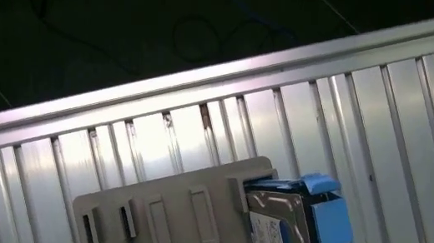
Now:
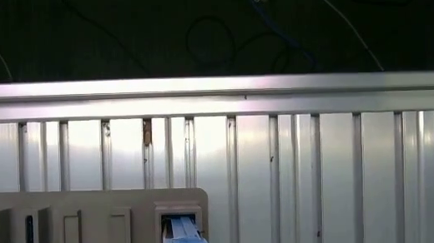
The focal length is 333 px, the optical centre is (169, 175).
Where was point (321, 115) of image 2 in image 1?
[353, 72]
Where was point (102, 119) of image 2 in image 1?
[162, 112]
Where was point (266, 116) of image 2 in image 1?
[306, 83]
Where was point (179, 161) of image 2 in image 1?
[238, 136]
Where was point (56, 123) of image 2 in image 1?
[122, 123]
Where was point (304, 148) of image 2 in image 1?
[344, 104]
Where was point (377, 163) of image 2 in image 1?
[409, 105]
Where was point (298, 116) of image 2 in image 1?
[333, 78]
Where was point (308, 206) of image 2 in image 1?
[358, 154]
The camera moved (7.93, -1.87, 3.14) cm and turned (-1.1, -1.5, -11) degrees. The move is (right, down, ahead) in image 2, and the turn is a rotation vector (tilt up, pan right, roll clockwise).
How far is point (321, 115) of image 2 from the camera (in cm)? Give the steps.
In image 1: (353, 72)
Lens distortion: small
Corrected for the turn = (353, 72) rotated by (1.1, 1.5, 11) degrees = (383, 102)
Shift in x = 383 - 321 = 62 px
Pixels from centre = 383 - 169 = 214 px
Depth = (focal length · move right - pixels from centre · move ahead) / shift = (333 · 7.93 - 214 · 3.14) / 62 = (2640.69 - 671.96) / 62 = 1968.73 / 62 = 31.8 cm
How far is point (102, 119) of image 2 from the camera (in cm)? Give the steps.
In image 1: (162, 112)
Lens distortion: small
Corrected for the turn = (162, 112) rotated by (1.1, 1.5, 11) degrees = (183, 106)
Shift in x = 183 - 102 = 81 px
Pixels from centre = 183 - 169 = 14 px
Depth = (focal length · move right - pixels from centre · move ahead) / shift = (333 · 7.93 - 14 · 3.14) / 81 = (2640.69 - 43.96) / 81 = 2596.73 / 81 = 32.1 cm
